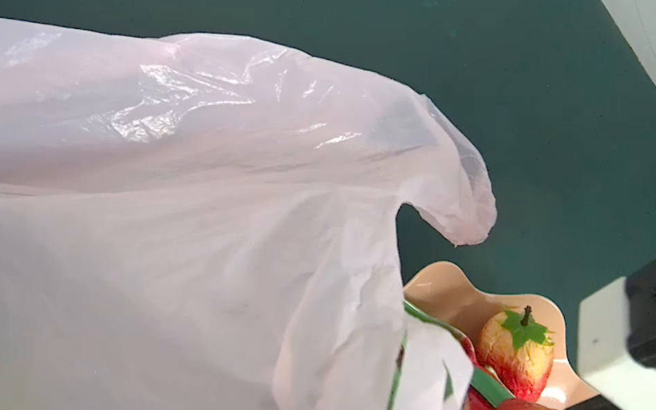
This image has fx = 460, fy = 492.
The z-distance from the camera to point (380, 62) is 0.48 metres.
Looking through the camera, point (564, 97) is about 0.56 metres away.
In camera coordinates, point (531, 198) has a depth of 0.48 metres.
Of point (621, 389) and point (466, 5), the one in front from the camera's view is point (621, 389).
Relative to the camera, point (549, 121) sits at a depth of 0.53 metres.
Along the camera's viewing axis, point (649, 205) is 0.53 metres out.
From point (380, 62) to point (564, 97) it is 0.25 metres.
